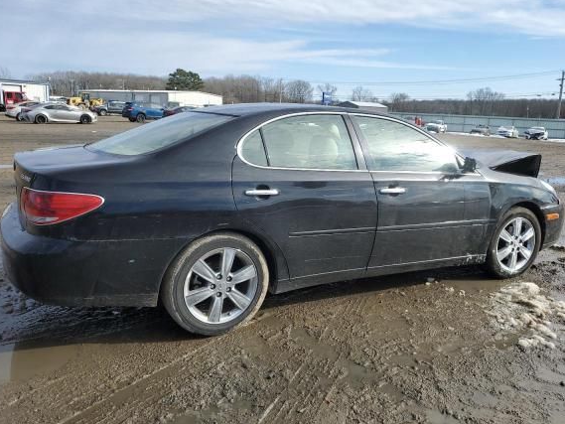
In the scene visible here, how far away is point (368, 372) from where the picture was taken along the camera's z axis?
3.16 meters

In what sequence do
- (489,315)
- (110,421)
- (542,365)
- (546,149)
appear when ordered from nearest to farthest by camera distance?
(110,421) → (542,365) → (489,315) → (546,149)

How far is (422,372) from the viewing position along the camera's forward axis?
3.18 m

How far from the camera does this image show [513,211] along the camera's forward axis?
15.8ft

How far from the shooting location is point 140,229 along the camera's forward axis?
3.19m

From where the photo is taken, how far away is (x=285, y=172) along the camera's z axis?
12.0 feet

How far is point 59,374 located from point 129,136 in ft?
6.29

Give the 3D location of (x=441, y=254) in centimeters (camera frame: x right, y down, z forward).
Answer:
(137, 37, 441)

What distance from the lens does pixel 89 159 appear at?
11.3ft

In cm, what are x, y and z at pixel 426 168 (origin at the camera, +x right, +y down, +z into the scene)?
(122, -37, 434)

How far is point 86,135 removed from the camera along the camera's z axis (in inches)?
899

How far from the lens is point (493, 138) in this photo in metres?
46.9

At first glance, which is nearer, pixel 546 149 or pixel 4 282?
pixel 4 282

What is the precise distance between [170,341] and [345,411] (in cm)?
135

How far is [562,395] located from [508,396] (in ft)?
1.06

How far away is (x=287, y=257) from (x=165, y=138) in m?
1.23

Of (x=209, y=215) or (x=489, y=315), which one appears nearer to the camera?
(x=209, y=215)

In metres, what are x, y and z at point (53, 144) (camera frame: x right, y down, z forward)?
(-7.79, -2.29, 17.61)

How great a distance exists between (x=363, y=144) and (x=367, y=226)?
2.18 ft

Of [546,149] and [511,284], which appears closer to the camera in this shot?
[511,284]

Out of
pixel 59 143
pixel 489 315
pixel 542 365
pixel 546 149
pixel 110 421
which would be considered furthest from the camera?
pixel 546 149

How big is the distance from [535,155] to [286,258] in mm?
3036

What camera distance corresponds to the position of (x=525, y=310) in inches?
165
